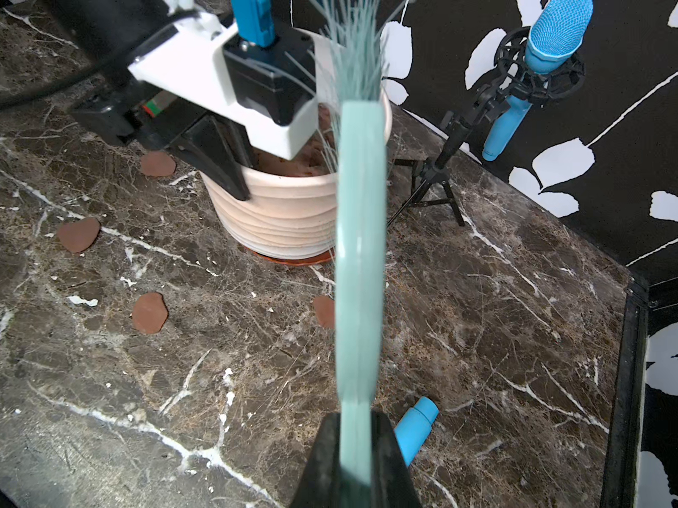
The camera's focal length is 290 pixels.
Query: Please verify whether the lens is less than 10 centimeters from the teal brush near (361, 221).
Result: yes
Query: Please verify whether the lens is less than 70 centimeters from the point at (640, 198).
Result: yes
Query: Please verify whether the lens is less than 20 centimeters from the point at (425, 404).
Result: no
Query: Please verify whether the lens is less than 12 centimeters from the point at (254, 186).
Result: no
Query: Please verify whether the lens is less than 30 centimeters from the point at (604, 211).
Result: no
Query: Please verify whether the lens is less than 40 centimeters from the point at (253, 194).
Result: yes
